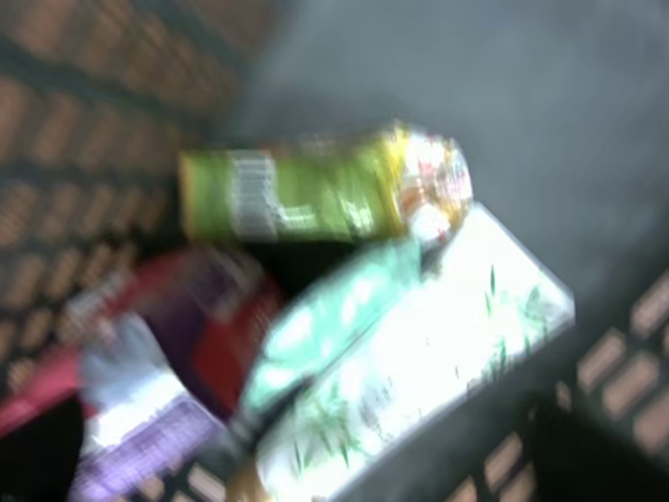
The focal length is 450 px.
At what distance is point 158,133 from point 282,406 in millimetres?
173

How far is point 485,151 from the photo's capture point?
0.794 feet

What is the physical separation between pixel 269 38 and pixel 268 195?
0.089 metres

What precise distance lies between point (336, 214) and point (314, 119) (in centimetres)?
6.8

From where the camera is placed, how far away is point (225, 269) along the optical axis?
0.660 ft

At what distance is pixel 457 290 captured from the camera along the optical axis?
23.8cm

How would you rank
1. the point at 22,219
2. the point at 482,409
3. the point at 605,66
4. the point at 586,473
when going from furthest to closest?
1. the point at 482,409
2. the point at 605,66
3. the point at 22,219
4. the point at 586,473

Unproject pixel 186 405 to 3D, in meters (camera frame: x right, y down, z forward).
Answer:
(-0.049, 0.050, 0.144)

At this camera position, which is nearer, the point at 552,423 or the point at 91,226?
the point at 552,423

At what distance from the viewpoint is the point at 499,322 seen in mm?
237

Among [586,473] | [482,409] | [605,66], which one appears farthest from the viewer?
[482,409]

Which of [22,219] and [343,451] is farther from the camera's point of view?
[343,451]

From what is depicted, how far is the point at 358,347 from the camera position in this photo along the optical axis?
0.252 metres

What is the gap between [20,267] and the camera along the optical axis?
177 mm

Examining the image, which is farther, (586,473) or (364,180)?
(364,180)

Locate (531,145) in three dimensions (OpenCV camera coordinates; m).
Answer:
(0.100, -0.054, 0.239)

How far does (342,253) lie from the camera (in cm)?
23.8

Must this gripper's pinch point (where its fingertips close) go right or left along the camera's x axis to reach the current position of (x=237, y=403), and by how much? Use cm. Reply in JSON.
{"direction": "left", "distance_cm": 2.6}

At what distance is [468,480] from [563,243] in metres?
0.139

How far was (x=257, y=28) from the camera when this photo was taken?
0.217 m

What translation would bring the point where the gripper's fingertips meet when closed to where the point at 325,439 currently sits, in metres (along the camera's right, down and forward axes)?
(0.003, 0.067, 0.147)

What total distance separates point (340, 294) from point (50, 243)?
0.128m

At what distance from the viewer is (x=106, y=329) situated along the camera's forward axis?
0.155m

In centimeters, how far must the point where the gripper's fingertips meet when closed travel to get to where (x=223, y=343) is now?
8.1

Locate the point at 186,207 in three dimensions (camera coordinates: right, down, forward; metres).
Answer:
(-0.070, -0.021, 0.209)

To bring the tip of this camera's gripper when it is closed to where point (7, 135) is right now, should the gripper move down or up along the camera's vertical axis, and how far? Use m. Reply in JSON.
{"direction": "up", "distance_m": 0.070}

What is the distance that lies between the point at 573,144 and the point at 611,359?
0.348 feet
